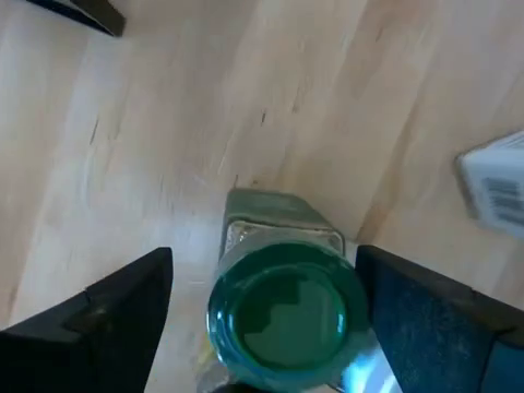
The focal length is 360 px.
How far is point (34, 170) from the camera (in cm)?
19.6
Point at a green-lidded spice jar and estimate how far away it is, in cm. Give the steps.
Position in the image: (286, 306)
Edges: (216, 281), (366, 308)
Size in the image = √((366 − 216)² + (308 − 281)²) = 152 px
Actual size ≈ 4.1 cm
Depth = focal length × actual size ÷ size in the image = 360 × 4.1 ÷ 152 = 9.7 cm
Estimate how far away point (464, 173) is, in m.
0.192
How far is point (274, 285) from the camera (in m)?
0.092
